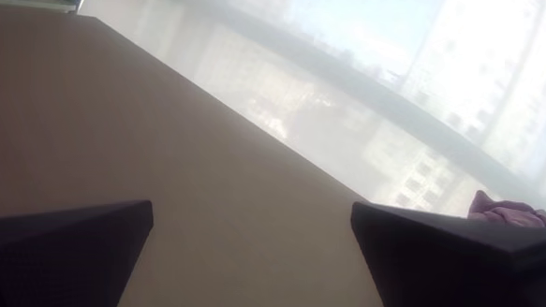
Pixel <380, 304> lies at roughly 320 mm from the camera.
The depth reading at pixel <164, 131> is 440 mm.
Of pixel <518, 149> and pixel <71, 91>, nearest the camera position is pixel <71, 91>.
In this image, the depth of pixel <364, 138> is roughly 691 mm.
